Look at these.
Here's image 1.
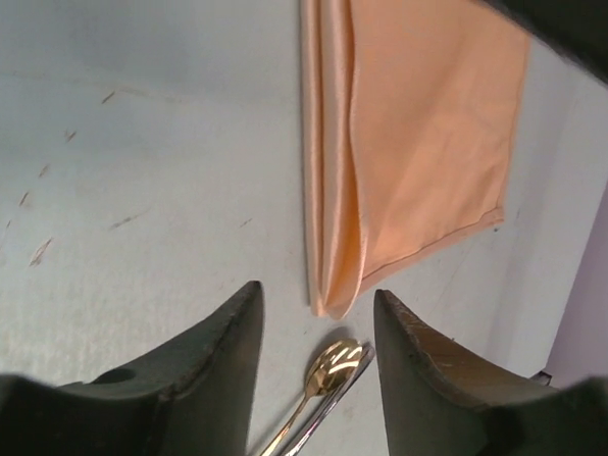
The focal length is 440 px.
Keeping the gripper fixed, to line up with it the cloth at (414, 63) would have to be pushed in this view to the left.
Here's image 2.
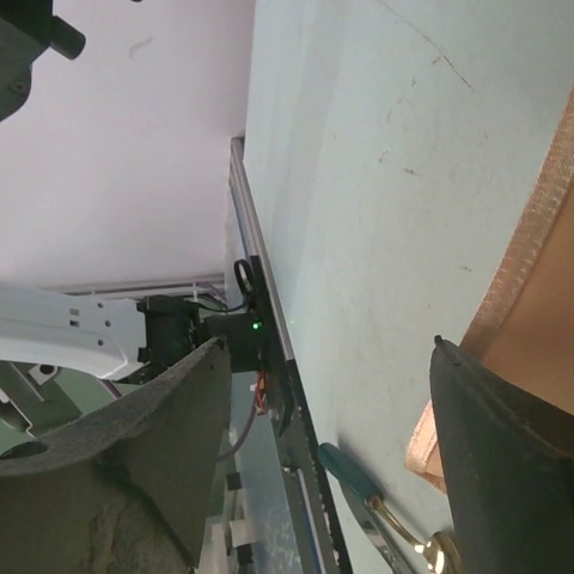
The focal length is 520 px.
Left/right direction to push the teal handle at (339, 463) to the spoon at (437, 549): right.
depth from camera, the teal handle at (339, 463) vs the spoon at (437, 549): farther
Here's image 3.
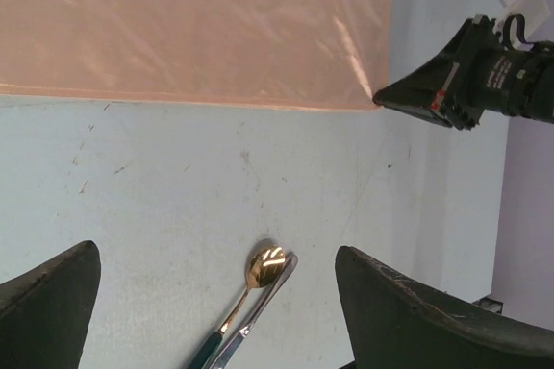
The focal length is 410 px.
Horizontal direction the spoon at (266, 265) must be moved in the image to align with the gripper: left.
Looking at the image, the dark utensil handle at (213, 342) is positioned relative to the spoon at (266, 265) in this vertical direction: down.
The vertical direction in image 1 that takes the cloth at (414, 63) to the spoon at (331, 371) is down.
